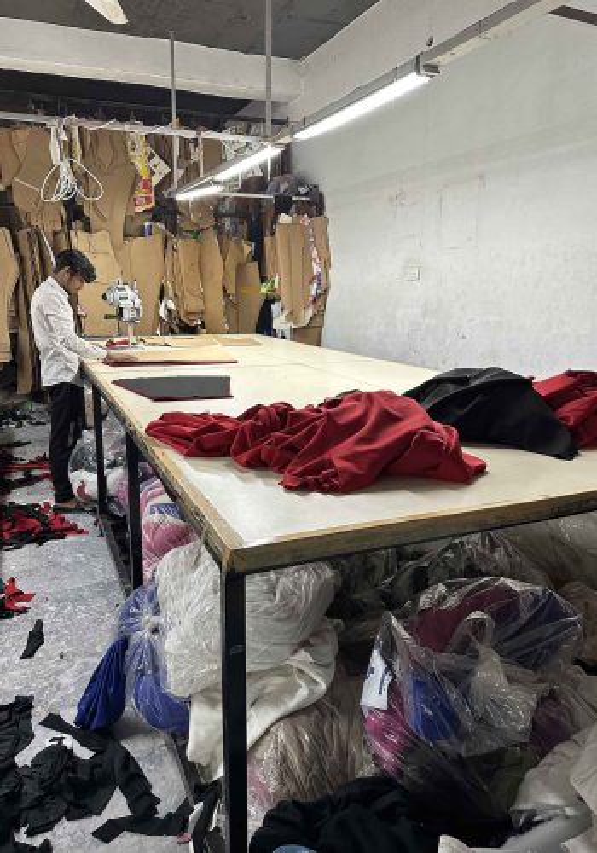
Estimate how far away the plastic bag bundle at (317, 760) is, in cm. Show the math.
Edges: (362, 677), (250, 834)
Real span ≈ 44.8 cm
Span in the image = √((362 - 250)² + (834 - 677)²) = 193 px
Focal length ≈ 640 px
Distance = focal length × real span / span in the image = 640 × 44.8 / 193 = 148.6 cm
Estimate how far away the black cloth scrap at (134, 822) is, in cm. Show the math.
Edges: (93, 836), (192, 811)
Real span ≈ 28.2 cm
Span in the image = √((192 - 93)² + (836 - 811)²) = 102 px
Distance = focal length × real span / span in the image = 640 × 28.2 / 102 = 176.9 cm
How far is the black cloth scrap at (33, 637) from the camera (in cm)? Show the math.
Edges: (40, 618), (26, 659)
Real span ≈ 17.7 cm
Span in the image = √((40 - 26)² + (659 - 618)²) = 43 px
Distance = focal length × real span / span in the image = 640 × 17.7 / 43 = 263.4 cm
